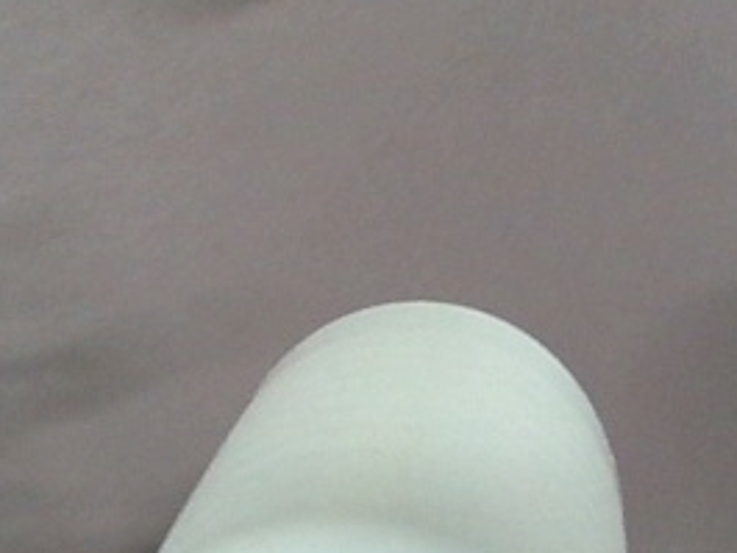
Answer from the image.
- In three-dimensional space, how far apart are the point at column 165, row 173 and the point at column 401, row 4?
- Close to 83 mm.
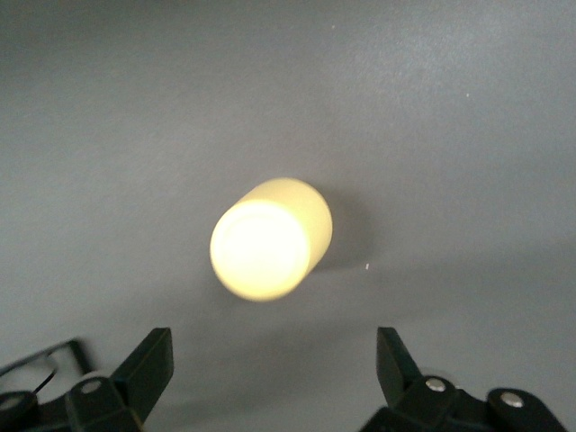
- In three-dimensional space, how far apart are the yellow cup located at column 270, row 242 and the point at column 211, row 317?
- Close to 136 mm.
